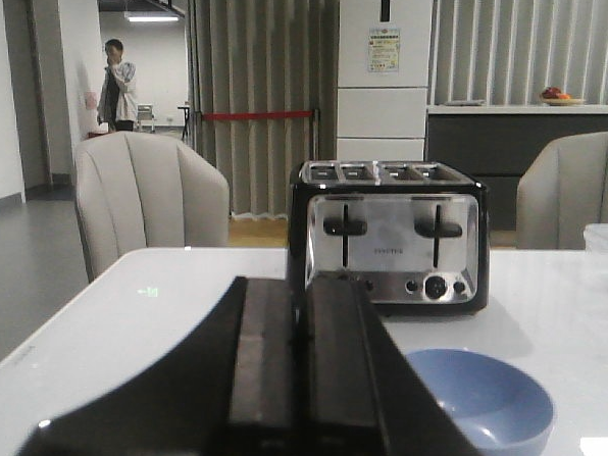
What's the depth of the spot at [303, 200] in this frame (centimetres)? 62 cm
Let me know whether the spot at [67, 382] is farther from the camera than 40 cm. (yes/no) Yes
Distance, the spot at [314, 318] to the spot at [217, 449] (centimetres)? 4 cm
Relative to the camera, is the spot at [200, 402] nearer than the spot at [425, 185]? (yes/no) Yes
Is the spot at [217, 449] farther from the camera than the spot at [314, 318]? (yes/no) No
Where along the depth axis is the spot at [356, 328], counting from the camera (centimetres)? 10 cm
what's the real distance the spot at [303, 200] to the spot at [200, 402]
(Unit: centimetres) 56 cm
